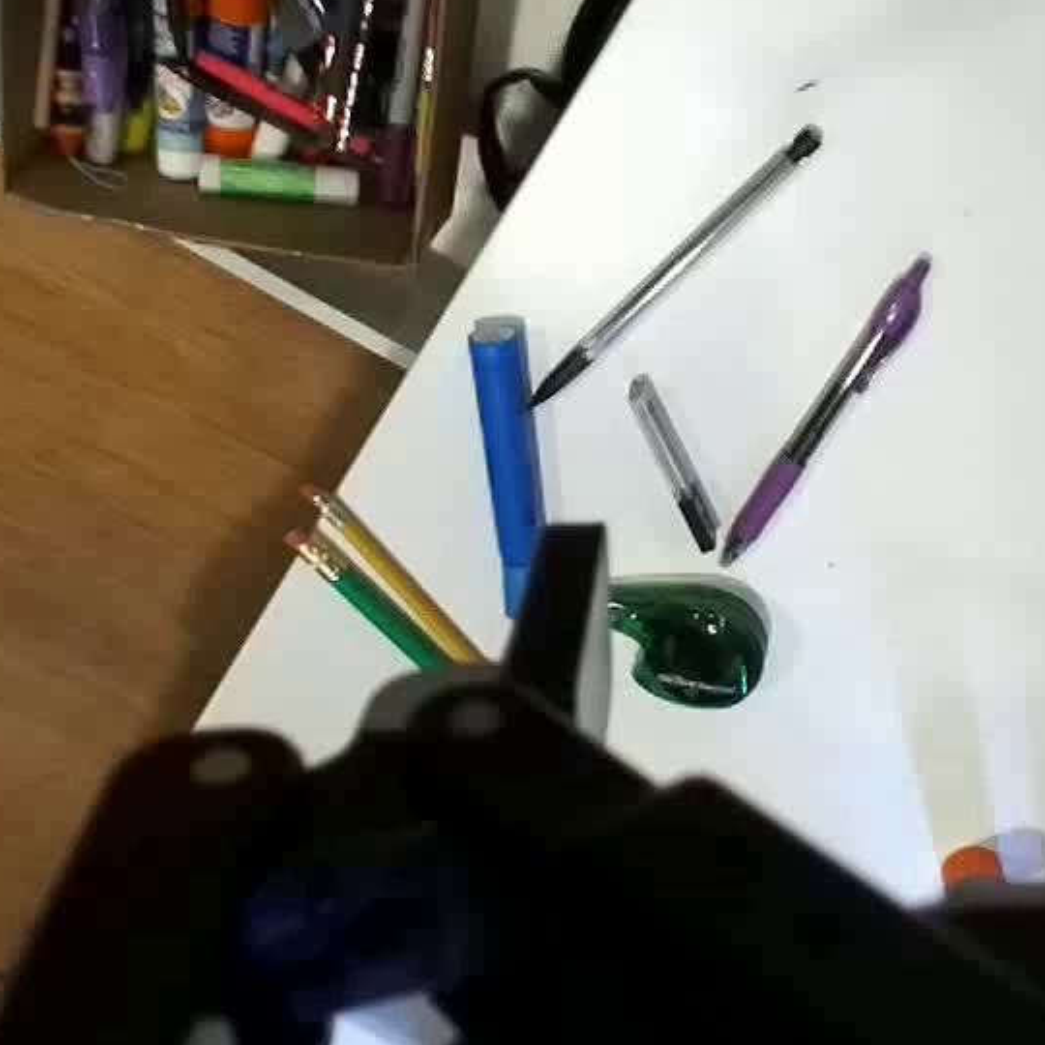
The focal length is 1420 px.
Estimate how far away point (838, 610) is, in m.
0.56
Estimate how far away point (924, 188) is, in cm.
49.0
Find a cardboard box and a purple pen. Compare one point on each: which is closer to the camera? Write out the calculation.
Cardboard box: at (368, 237), depth ≈ 73.2 cm
Purple pen: at (900, 304), depth ≈ 50.1 cm
Depths: 50.1 < 73.2
Answer: purple pen
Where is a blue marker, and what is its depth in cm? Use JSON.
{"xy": [496, 343], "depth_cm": 49.9}
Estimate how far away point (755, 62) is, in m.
0.47
